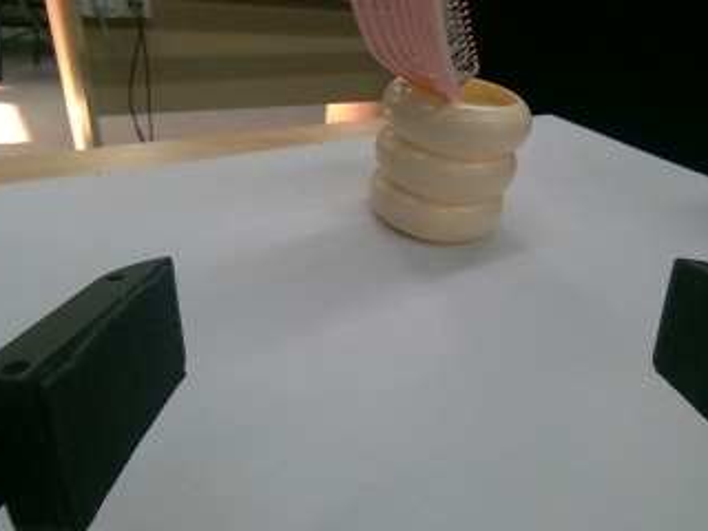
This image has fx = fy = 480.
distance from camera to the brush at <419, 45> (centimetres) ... 27.2
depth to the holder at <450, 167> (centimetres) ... 31.0
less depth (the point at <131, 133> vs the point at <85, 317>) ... point at <85, 317>
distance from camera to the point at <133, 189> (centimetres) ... 36.2
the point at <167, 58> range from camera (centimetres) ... 142.0
